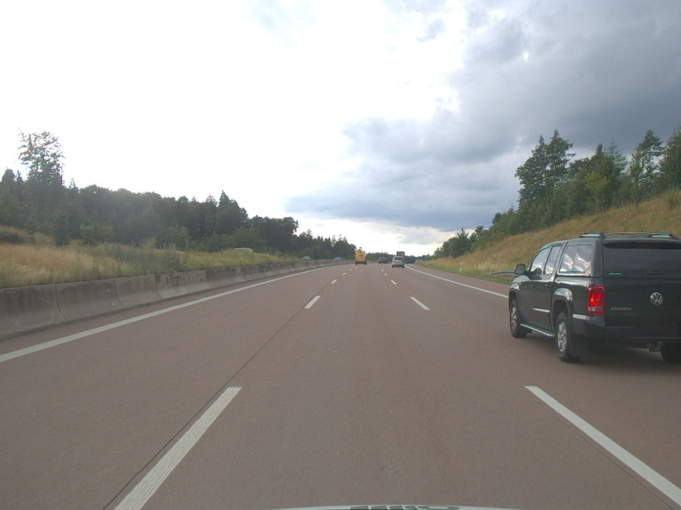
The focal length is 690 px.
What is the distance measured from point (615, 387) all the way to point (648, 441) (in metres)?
2.47

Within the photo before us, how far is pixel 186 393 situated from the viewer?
7589 mm

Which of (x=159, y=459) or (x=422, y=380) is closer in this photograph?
(x=159, y=459)

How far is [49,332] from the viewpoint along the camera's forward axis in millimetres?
13233

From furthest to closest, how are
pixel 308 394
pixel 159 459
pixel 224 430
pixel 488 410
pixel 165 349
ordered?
pixel 165 349 > pixel 308 394 > pixel 488 410 > pixel 224 430 > pixel 159 459

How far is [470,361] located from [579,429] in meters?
3.90

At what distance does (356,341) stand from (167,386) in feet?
16.0

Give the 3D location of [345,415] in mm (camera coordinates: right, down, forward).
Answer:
(53, 1481, 6630)

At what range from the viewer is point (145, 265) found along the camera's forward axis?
21.8 metres

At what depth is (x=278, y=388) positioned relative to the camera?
7.86 m

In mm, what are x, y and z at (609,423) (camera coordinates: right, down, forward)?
(2501, 1491, 6303)

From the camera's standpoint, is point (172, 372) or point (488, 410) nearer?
point (488, 410)

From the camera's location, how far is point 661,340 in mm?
7702

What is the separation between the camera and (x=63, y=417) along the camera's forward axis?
21.4 feet

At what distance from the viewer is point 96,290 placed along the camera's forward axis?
1661cm

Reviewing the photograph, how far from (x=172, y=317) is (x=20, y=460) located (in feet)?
37.4

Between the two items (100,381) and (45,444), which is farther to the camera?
(100,381)

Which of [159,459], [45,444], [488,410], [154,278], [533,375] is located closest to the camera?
[159,459]

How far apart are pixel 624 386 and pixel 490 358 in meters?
2.40

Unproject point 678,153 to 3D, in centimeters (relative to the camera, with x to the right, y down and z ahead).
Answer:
(3334, -955, 6652)

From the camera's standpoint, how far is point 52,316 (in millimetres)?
14056

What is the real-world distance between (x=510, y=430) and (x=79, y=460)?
353 centimetres

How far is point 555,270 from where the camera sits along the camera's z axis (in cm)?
1111
